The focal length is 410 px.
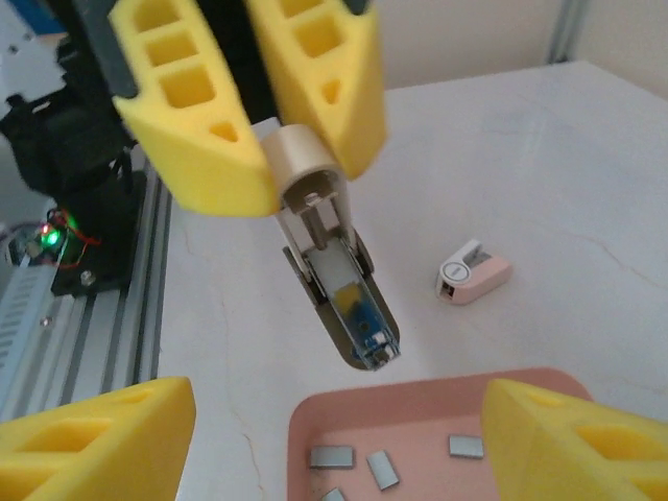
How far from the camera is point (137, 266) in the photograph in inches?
15.99

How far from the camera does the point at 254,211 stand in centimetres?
9.9

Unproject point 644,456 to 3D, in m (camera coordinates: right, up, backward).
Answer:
(0.049, -0.032, -0.064)

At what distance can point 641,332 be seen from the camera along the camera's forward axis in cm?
31.6

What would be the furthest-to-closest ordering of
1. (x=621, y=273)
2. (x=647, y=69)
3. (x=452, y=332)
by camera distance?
1. (x=647, y=69)
2. (x=621, y=273)
3. (x=452, y=332)

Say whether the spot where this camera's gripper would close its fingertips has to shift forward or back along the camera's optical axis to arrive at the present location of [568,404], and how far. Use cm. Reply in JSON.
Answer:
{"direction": "back", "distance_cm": 1.9}

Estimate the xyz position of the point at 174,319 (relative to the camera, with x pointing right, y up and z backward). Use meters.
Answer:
(-0.136, -0.060, -0.353)

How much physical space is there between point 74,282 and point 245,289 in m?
0.163

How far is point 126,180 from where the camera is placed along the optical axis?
46.5 cm

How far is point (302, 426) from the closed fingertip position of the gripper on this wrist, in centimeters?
17.7

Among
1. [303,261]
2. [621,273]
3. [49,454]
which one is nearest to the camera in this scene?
[49,454]

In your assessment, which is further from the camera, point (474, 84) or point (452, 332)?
point (474, 84)

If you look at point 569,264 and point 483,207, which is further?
point 483,207

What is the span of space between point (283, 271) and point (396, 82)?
0.538 metres

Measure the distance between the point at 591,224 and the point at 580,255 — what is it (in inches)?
2.02

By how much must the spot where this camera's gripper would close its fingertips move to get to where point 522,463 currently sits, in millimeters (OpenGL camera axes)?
(34, -6, 19)

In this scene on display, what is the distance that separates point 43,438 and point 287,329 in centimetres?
27.5

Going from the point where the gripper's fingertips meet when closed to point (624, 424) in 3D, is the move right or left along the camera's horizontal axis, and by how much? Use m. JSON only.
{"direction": "right", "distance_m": 0.048}

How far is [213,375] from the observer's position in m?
0.311

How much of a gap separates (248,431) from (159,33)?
25.3cm

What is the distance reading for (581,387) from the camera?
24.3cm

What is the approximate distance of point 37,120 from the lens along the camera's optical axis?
325mm

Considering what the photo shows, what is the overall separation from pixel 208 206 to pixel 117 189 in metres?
0.365

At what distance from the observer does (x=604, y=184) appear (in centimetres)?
46.0

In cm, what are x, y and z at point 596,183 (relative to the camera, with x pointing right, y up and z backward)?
(30.1, 7.7, -46.3)

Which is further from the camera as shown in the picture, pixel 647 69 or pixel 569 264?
pixel 647 69

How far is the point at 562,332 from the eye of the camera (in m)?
0.321
